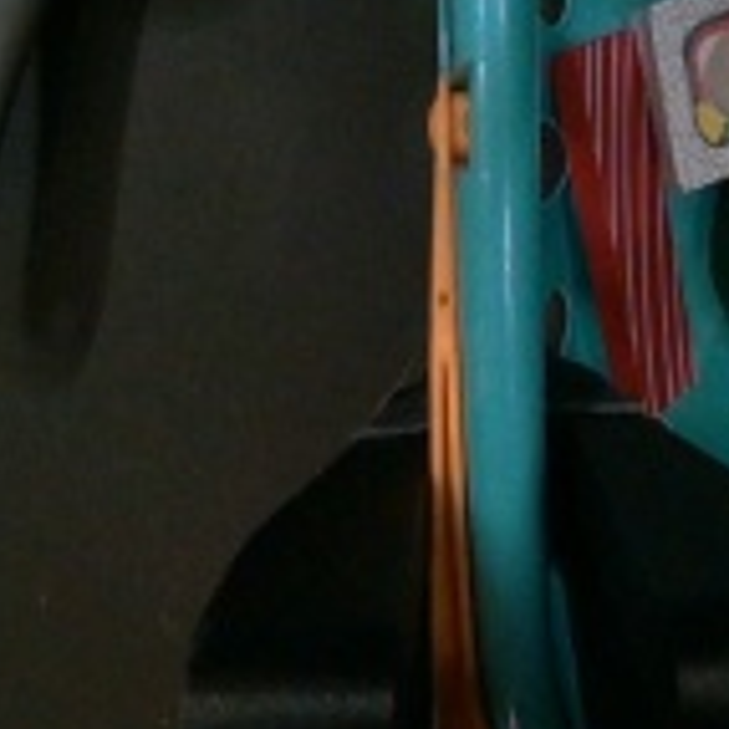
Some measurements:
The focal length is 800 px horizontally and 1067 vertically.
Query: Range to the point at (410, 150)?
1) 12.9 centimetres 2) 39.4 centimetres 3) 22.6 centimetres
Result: 3)
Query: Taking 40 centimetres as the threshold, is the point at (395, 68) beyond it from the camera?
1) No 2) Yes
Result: 1)
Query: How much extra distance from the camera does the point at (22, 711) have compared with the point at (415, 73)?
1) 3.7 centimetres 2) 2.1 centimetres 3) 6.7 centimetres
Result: 1)
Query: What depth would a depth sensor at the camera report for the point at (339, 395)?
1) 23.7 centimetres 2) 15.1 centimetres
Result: 1)
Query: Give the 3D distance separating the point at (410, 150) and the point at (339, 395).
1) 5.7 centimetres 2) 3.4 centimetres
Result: 1)
